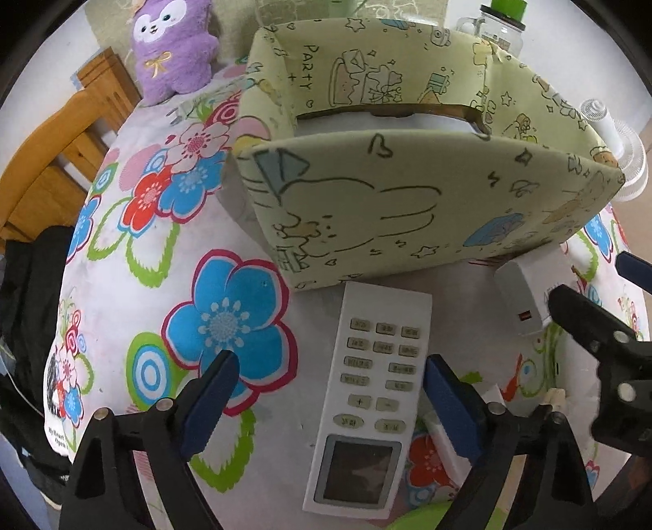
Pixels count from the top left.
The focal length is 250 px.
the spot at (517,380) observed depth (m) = 0.11
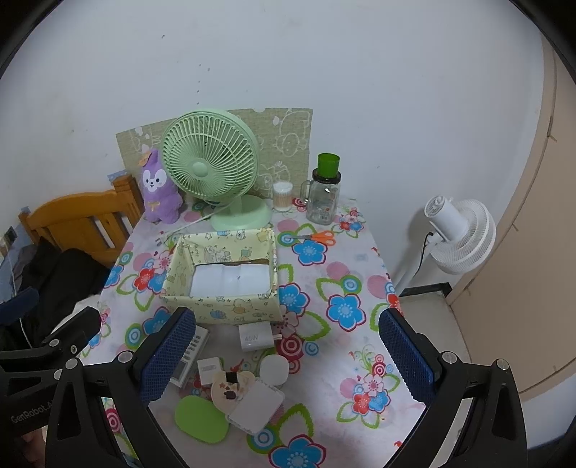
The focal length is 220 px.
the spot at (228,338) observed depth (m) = 0.37
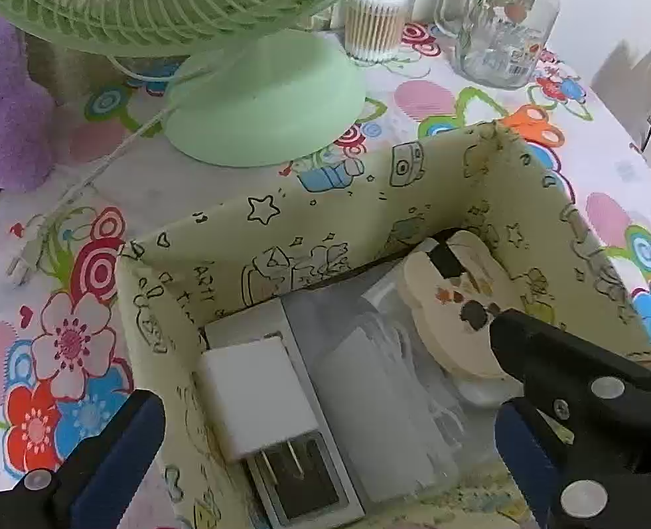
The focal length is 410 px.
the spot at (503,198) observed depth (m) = 0.20
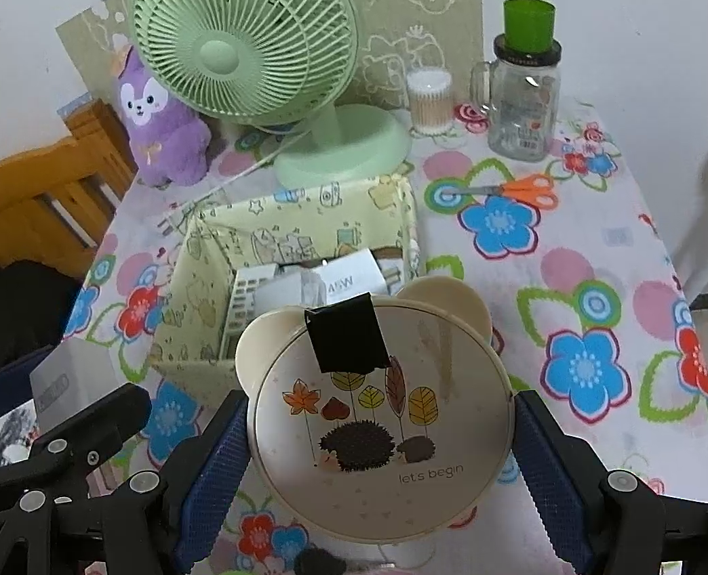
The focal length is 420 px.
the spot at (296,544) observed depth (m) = 0.27
